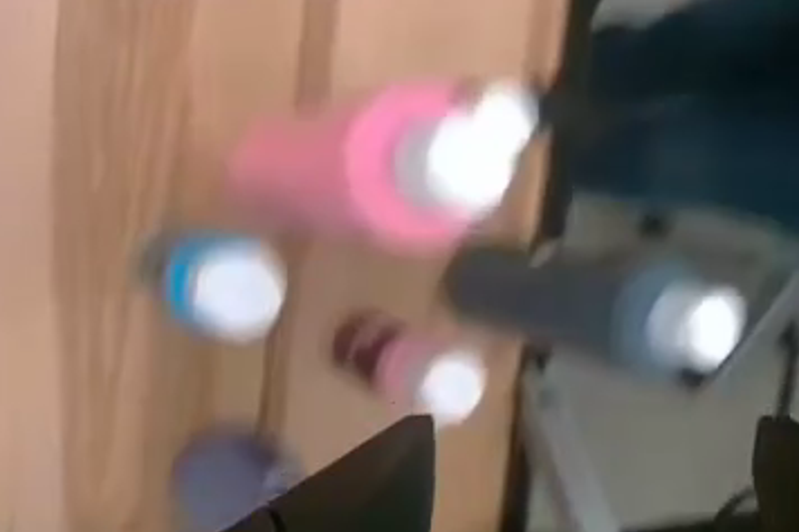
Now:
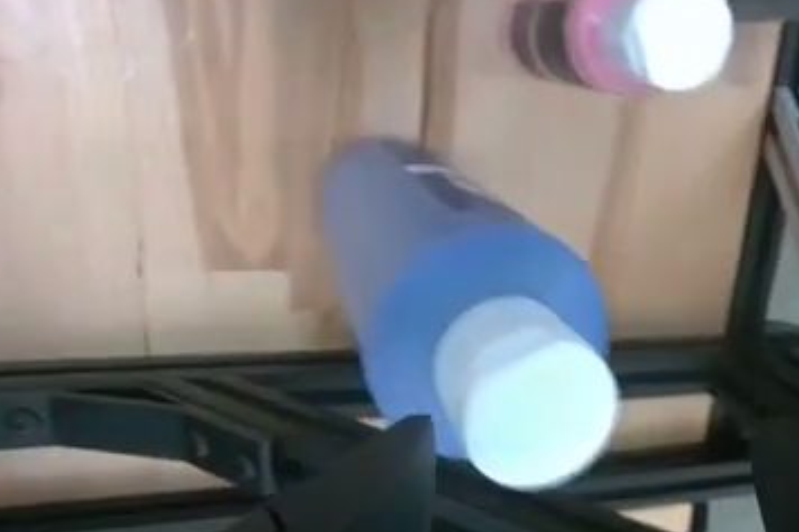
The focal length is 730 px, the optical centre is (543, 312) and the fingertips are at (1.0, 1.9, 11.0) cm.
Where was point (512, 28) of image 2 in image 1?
[334, 345]
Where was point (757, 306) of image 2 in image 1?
[518, 529]
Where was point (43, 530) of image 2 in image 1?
out of view
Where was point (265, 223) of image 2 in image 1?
[126, 499]
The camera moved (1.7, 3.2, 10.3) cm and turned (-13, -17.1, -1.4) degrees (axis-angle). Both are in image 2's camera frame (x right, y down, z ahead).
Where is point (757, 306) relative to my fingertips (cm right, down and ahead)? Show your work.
In image 1: (518, 529)
Lens distortion: small
With the camera's turn undone = (518, 529) rotated by (13, 17.1, 1.4) degrees = (735, 362)
Disparity in y = 362 - 306 = 56 px
Pixels from centre = 362 - 312 = 50 px
Depth = (focal length × move down - pixels from centre × move ahead) / disparity = (730 × 3.2 - 50 × 10.3) / 56 = (2336 - 515) / 56 = 1821 / 56 = 32.5 cm
Right of the camera = (x - centre x) × depth / focal length = (757 - 543) × 32.5 / 730 = 9.5 cm
Down from the camera = (y - centre y) × depth / focal length = (306 - 312) × 32.5 / 730 = -0.3 cm
From the fingertips = (right, down, depth) - fingertips = (9.5, -0.3, 32.5) - (1.0, 1.9, 11.0) = (8.5, -2.2, 21.5) cm
Between the fingers? no
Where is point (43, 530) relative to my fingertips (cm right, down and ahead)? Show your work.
In image 1: out of view, so can't triangulate
Depth by eye ≈ 24.3 cm
Right of the camera ≈ -16.9 cm
Down from the camera ≈ 7.4 cm
From the fingertips = (right, down, depth) - fingertips = (-16.9, 7.4, 24.3) - (1.0, 1.9, 11.0) = (-17.9, 5.5, 13.3) cm
Between the fingers? no
